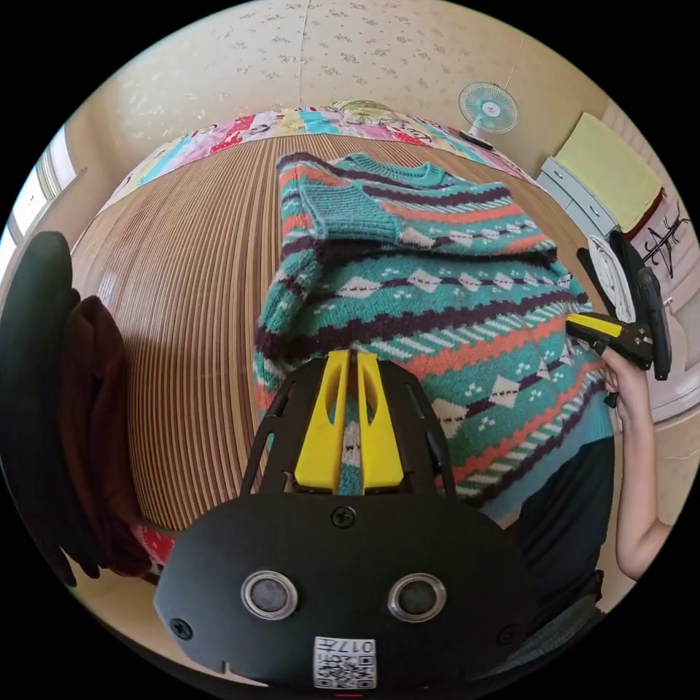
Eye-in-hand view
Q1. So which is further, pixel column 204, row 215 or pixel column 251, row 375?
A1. Pixel column 204, row 215

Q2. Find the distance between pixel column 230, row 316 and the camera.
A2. About 208 mm

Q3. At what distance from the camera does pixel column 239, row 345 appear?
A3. About 200 mm

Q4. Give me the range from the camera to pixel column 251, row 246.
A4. About 242 mm

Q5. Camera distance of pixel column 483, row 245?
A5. About 202 mm

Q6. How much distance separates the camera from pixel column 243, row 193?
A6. About 283 mm

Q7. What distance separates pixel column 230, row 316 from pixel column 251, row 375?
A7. About 77 mm

